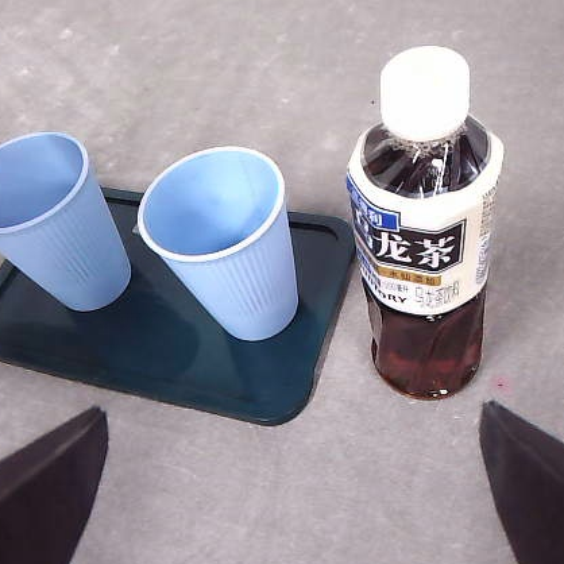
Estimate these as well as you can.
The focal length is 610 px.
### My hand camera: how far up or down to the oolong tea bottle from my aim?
7 millimetres up

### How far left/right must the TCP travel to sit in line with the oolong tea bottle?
51 millimetres right

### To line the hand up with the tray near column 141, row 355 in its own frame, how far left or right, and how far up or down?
102 millimetres left / 124 millimetres down

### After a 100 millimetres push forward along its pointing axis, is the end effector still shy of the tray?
yes

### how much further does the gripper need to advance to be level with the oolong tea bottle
about 119 millimetres

